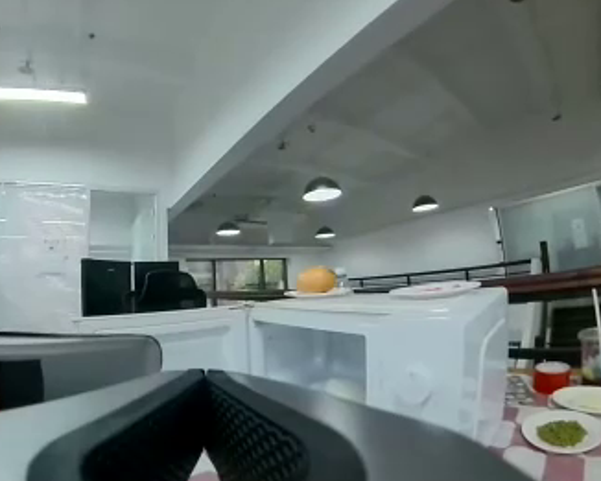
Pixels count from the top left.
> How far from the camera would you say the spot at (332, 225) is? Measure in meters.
It's 6.104 m away.
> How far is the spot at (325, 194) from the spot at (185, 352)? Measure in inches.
It's about 130.8 in.
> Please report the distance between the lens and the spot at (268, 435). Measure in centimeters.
Approximately 7.2 cm.
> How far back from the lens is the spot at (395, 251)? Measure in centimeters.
Looks like 592.6 cm.
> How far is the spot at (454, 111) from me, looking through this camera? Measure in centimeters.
About 368.3 cm.
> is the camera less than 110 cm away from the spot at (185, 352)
yes
